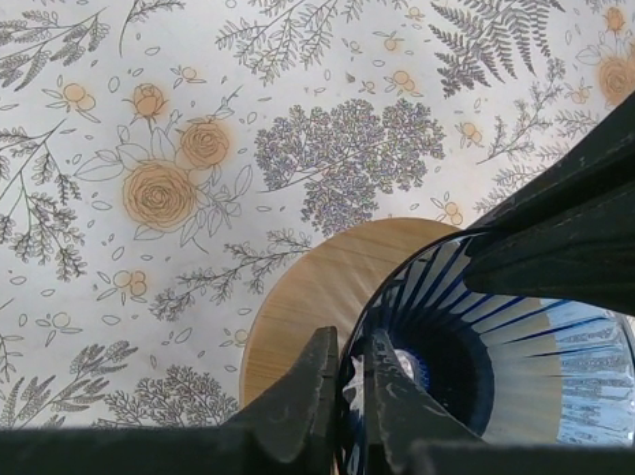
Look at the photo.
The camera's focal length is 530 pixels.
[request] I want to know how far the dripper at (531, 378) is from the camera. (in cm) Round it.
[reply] 17cm
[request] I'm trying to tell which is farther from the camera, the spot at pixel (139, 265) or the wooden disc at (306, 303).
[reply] The spot at pixel (139, 265)
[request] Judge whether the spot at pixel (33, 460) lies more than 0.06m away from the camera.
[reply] Nope
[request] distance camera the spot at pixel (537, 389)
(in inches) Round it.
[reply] 7in
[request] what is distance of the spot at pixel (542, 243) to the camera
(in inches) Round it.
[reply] 5in
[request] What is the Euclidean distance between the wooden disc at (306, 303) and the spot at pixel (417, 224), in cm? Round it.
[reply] 5cm
